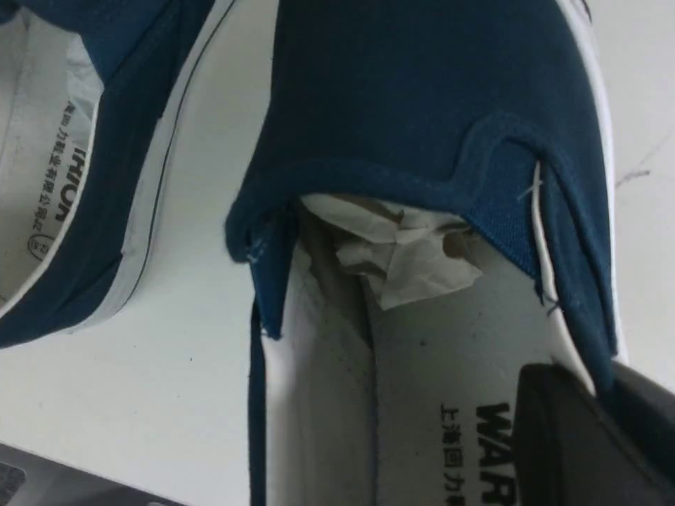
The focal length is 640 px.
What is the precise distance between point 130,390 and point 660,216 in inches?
9.41

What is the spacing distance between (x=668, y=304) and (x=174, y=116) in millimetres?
214

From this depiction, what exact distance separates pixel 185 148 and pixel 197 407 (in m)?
0.119

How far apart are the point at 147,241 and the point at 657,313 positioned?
0.211 m

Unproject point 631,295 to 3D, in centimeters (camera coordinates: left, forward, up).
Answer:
(-11.3, 25.1, -1.6)

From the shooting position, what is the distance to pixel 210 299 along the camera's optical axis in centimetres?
28.6

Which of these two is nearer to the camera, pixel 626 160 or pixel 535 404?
pixel 535 404

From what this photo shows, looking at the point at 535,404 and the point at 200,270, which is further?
the point at 200,270

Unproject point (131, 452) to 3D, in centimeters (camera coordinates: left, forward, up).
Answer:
(9.9, 30.3, -9.6)

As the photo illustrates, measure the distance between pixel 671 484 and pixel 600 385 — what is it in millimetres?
18

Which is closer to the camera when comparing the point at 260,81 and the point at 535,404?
the point at 535,404

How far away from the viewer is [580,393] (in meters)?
0.102

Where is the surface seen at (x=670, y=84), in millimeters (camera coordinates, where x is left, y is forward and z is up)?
(-122, 241, 62)

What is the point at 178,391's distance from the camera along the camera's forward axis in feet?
0.964

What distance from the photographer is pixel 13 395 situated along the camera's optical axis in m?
0.312

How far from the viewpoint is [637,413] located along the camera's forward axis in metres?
0.094

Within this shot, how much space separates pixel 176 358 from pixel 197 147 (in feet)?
0.318

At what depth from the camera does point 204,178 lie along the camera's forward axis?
280 mm

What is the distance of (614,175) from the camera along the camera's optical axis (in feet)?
0.814

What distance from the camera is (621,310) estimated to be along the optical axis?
9.93 inches

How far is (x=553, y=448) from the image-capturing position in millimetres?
92
